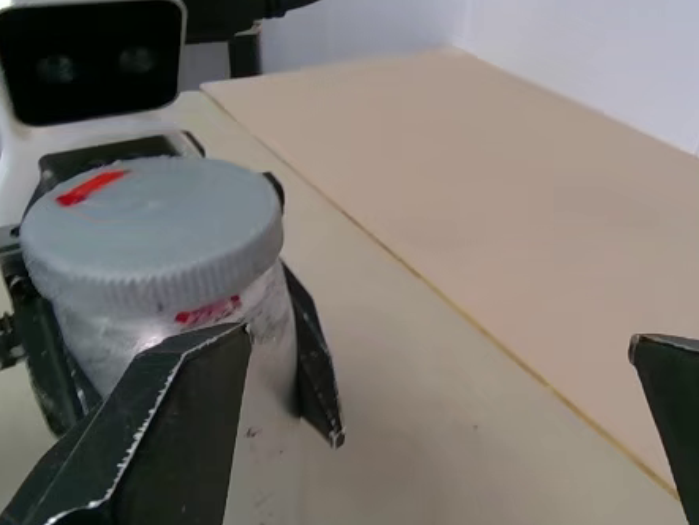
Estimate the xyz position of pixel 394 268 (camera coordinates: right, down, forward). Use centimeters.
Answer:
(3.4, 0.5, 46.4)

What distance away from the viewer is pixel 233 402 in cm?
9.3

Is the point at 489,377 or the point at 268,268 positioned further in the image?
the point at 489,377

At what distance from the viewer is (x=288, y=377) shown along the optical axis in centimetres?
15.5

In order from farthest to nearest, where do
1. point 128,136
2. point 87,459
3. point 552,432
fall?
point 552,432 → point 128,136 → point 87,459

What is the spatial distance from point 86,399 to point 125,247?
0.043 m

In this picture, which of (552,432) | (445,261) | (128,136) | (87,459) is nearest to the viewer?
(87,459)

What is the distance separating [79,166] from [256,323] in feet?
0.241

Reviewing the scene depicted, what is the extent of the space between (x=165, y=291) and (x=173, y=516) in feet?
0.165

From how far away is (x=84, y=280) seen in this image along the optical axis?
0.369 feet

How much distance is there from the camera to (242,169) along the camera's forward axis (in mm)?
144

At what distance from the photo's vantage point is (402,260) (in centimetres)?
47.3

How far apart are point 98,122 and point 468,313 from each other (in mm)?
300

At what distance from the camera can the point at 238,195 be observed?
135mm

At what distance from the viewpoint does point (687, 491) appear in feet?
0.273

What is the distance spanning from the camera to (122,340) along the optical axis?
11.9cm

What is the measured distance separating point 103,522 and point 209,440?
2.4cm

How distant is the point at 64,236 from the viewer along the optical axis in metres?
0.122

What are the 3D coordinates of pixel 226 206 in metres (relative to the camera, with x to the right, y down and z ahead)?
(-0.025, -0.011, 0.130)

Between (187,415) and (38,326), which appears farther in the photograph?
(38,326)

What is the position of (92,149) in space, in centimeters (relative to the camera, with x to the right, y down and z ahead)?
(-6.9, -3.0, 17.5)

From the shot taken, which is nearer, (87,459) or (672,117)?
(87,459)

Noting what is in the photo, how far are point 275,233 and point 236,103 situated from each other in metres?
0.644
